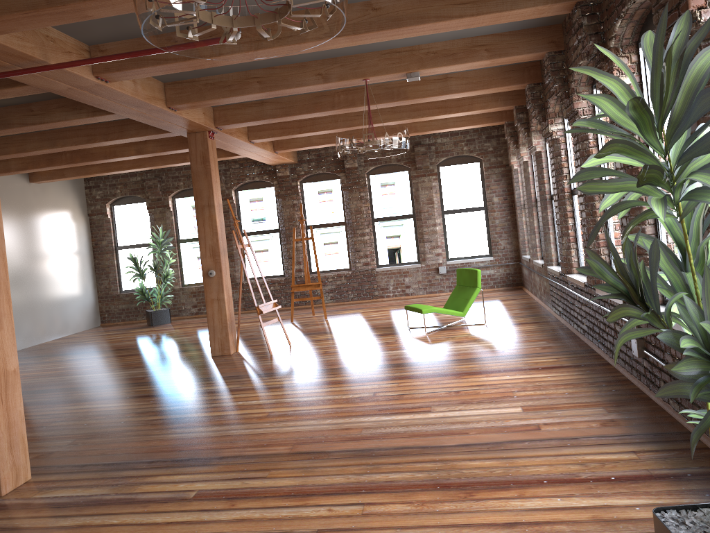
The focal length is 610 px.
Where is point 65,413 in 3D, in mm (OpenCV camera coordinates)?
(-2882, 1750, 6116)

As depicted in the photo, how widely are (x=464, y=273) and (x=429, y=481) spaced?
5.61m

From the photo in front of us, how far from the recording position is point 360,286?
13.0 m

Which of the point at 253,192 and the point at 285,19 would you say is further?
the point at 253,192

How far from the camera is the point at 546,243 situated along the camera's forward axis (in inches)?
361

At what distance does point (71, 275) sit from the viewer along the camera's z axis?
13.0 m

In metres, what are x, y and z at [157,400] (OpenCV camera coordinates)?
(-2.03, 1.66, 6.29)

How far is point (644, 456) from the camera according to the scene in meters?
3.62

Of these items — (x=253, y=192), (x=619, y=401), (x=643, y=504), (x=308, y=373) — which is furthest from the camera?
(x=253, y=192)

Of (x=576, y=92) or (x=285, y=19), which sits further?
(x=576, y=92)

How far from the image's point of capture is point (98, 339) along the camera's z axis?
1152 cm

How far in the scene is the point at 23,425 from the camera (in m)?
4.32

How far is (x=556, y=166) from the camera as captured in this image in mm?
7711

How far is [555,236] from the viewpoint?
9.03 metres

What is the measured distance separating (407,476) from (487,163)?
964 cm

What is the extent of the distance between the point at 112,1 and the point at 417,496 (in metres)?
3.54

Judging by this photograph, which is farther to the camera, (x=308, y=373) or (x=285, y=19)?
(x=308, y=373)

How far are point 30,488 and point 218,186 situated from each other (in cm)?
506

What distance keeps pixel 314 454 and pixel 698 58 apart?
337cm

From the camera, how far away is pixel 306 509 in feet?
11.1

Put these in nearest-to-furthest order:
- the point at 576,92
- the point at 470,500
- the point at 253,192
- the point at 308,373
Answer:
1. the point at 470,500
2. the point at 576,92
3. the point at 308,373
4. the point at 253,192

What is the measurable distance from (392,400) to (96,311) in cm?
1043

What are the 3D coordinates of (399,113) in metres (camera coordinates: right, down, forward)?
(0.68, -1.92, 9.46)
